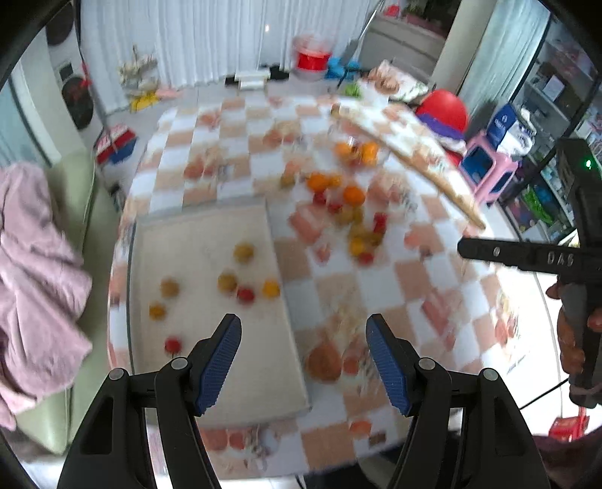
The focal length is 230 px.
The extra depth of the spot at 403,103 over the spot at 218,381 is 91 cm.
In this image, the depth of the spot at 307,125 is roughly 48 cm.
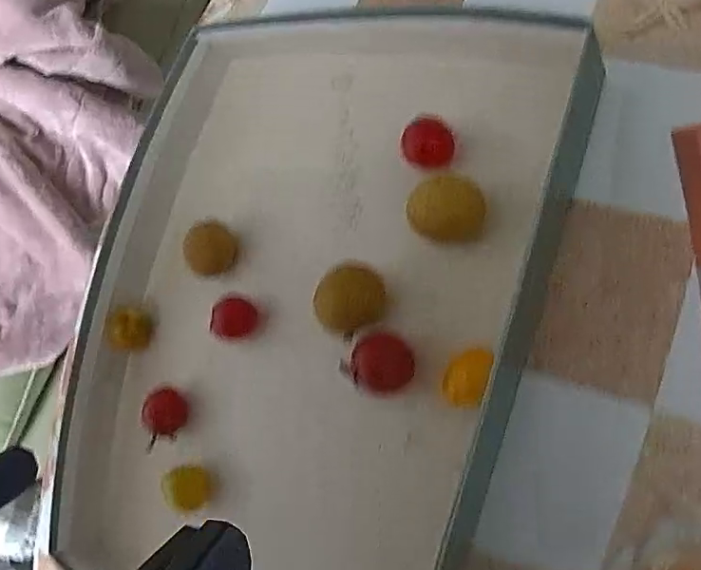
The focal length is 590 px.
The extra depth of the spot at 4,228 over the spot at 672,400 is 37 cm.
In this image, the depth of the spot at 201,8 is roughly 73 cm.
